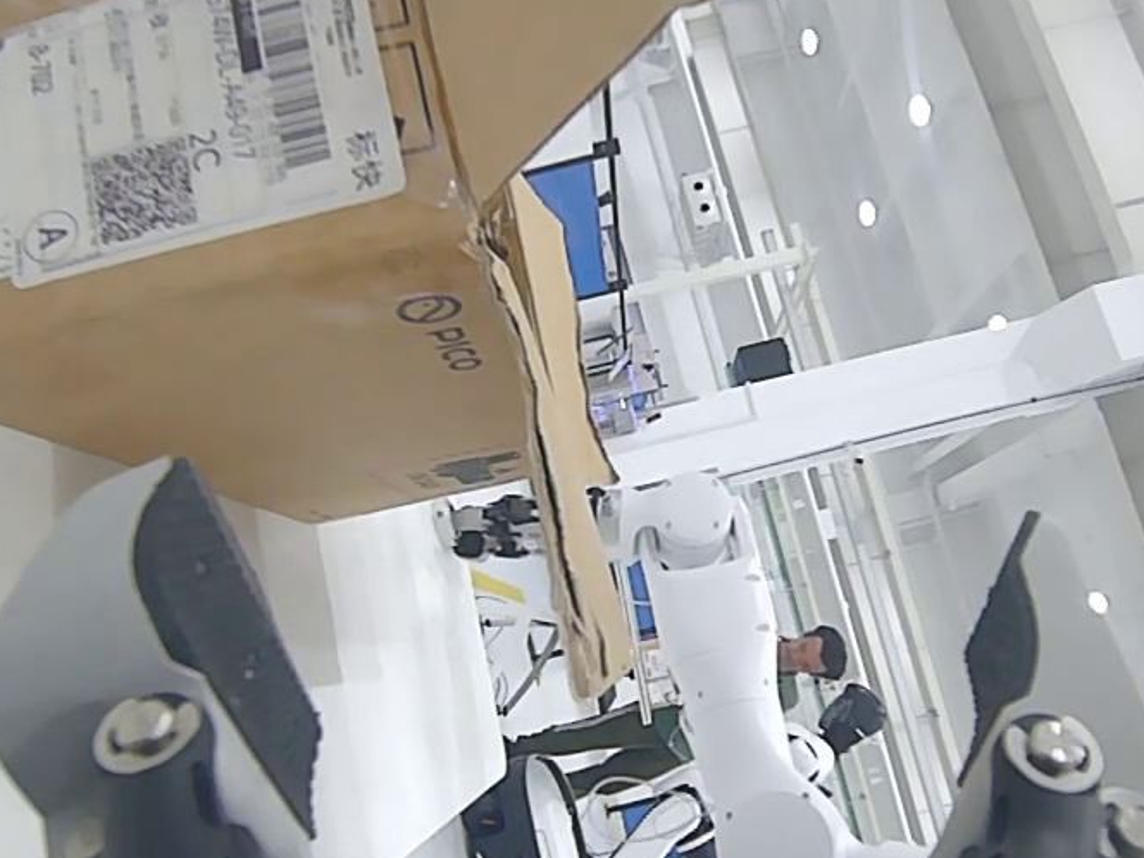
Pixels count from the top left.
- the barcode seen at <136, 190> width, estimated (centimeters): 2.8
- depth of the barcode seen at <136, 190> (centimeters): 21.1
